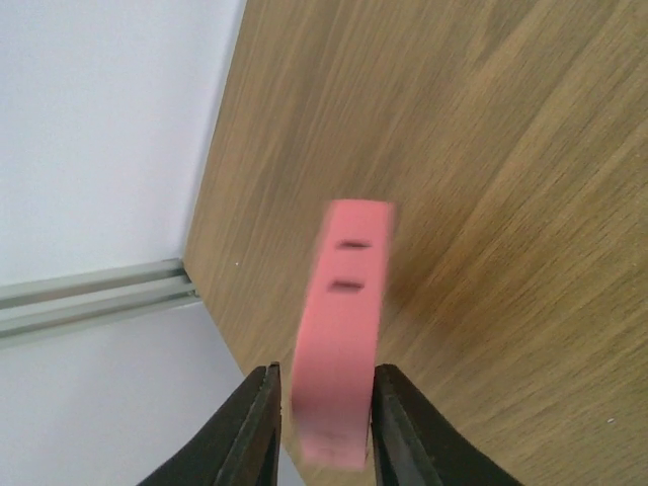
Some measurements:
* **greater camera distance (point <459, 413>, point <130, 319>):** Point <130, 319>.
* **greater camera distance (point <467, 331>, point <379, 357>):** Point <379, 357>.
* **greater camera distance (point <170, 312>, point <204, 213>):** Point <170, 312>.
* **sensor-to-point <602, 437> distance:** 4.0 inches.
